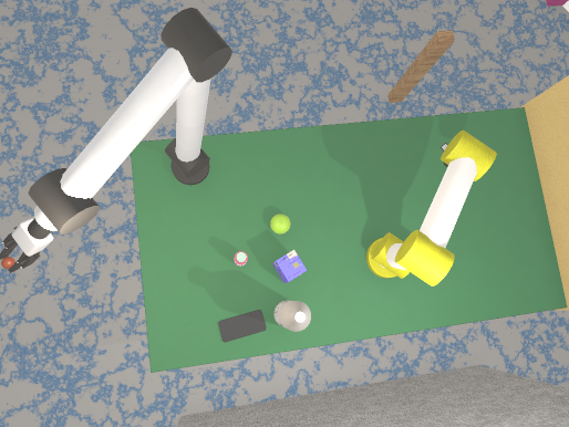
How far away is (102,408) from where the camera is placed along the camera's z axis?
2271 millimetres

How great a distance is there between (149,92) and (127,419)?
181.8cm

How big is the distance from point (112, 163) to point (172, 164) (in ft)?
2.11

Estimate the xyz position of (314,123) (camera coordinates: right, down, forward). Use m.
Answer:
(0.163, -0.479, 2.624)

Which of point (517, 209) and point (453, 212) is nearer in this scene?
point (453, 212)

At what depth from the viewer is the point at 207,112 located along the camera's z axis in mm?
2568

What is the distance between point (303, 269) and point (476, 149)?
24.65 inches

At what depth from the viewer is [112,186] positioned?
244.9cm

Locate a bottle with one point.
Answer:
(292, 315)

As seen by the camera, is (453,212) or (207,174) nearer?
(453,212)

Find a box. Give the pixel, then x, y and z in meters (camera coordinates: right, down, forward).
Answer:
(289,267), at (0.016, 0.170, 1.553)

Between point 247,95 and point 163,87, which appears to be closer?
point 163,87

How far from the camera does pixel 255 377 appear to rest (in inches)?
93.25

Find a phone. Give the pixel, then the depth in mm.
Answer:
[241, 325], 1621 mm

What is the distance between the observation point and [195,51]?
94.8cm

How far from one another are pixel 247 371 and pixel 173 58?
176.1 cm

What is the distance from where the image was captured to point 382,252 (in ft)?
5.15

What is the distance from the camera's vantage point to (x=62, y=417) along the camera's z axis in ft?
7.37

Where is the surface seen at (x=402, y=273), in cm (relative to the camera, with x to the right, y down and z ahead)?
(38.1, 19.5, 158.4)

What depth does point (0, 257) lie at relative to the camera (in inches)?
48.97
